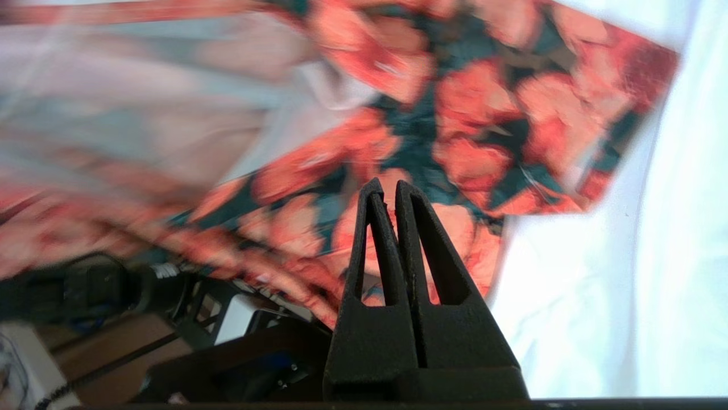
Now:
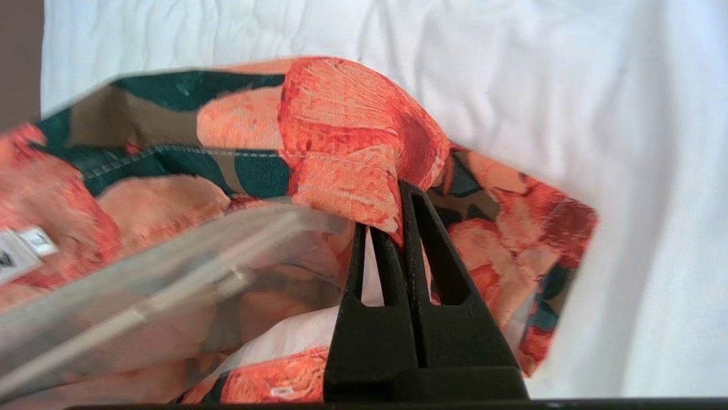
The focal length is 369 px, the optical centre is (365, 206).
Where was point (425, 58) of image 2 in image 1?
out of view
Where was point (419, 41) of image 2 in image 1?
out of view
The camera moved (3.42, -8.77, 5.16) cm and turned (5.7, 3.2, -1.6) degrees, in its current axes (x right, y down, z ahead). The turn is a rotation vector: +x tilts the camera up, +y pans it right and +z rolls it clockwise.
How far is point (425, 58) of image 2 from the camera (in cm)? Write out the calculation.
In image 1: out of view, so can't triangulate
Depth by eye ≈ 25.0 cm
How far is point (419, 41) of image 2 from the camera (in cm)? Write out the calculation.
In image 1: out of view, so can't triangulate
Depth by eye ≈ 25.0 cm
